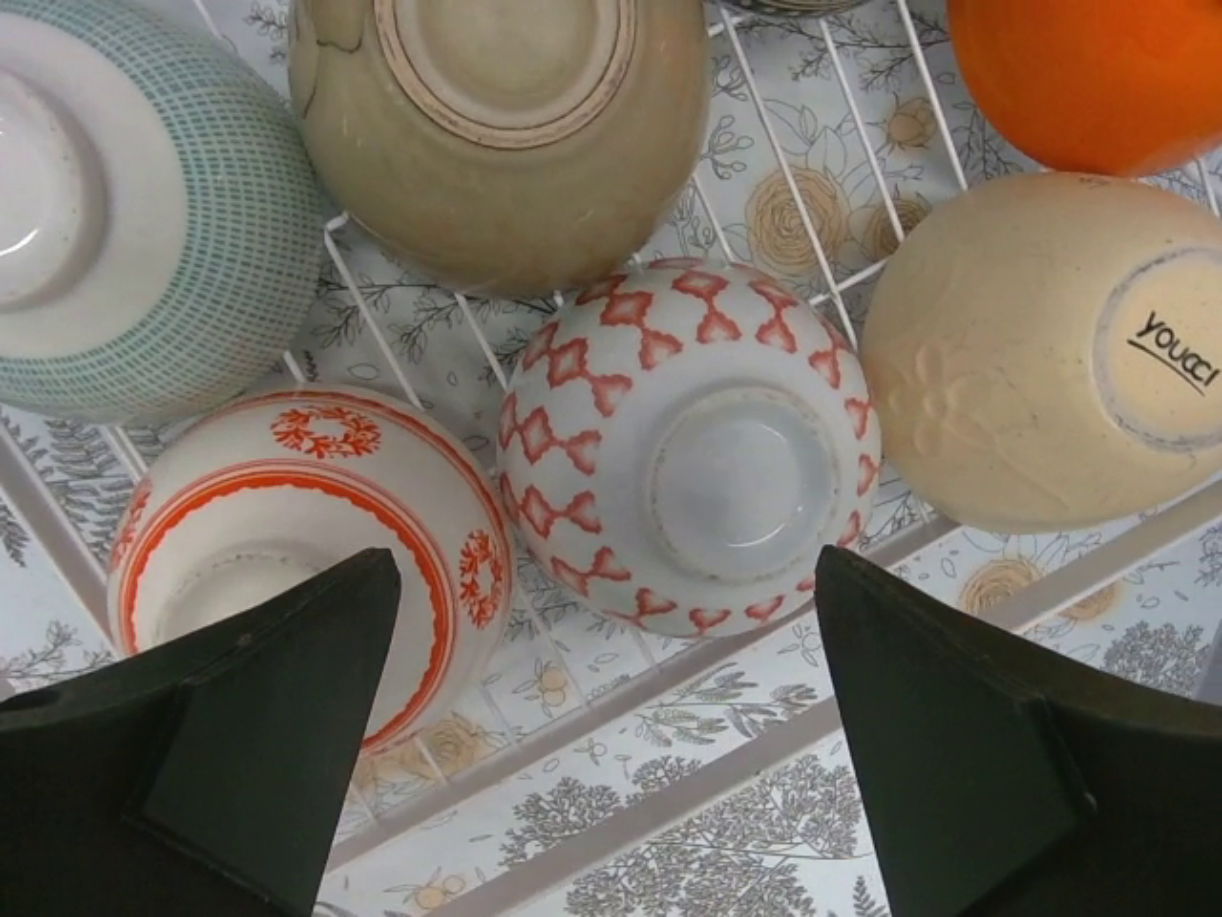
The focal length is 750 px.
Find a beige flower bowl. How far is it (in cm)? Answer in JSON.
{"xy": [510, 142], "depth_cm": 16.0}
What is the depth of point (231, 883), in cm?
8.6
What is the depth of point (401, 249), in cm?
19.0
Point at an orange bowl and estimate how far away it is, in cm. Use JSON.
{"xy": [1100, 86], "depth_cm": 19.8}
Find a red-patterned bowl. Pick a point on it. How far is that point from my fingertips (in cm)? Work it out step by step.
Where the fingertips would meet: at (604, 563), depth ≈ 14.9 cm
Red-patterned bowl: at (690, 444), depth ≈ 17.5 cm
Forward = object depth − fingertip depth = 17.5 − 14.9 = 2.6 cm
Right of the fingertips ≈ 2.0 cm
Down from the fingertips ≈ -2.4 cm
Straight-line distance = √(forward² + right² + down²) = √(2.6² + 2.0² + (-2.4)²) = 4.1 cm
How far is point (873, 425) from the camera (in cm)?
20.2
